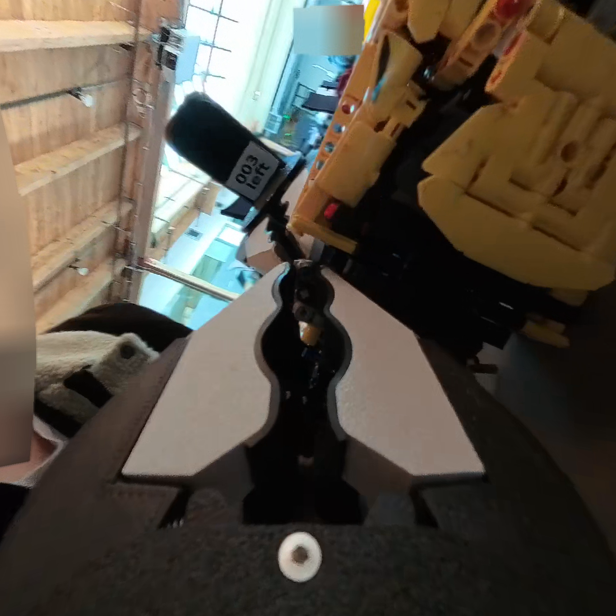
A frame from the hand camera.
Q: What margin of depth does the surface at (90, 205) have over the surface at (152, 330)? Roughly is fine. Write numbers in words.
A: Four hundred forty-nine centimetres.
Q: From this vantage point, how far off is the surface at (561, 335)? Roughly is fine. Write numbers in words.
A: Fifteen centimetres.
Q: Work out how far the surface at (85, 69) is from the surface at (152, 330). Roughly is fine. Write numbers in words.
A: Four hundred eighty-nine centimetres.
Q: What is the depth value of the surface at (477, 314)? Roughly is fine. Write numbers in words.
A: Fifteen centimetres.
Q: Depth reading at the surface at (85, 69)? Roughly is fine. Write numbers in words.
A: Three hundred ninety centimetres.
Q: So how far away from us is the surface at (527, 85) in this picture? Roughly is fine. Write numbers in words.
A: Ten centimetres.
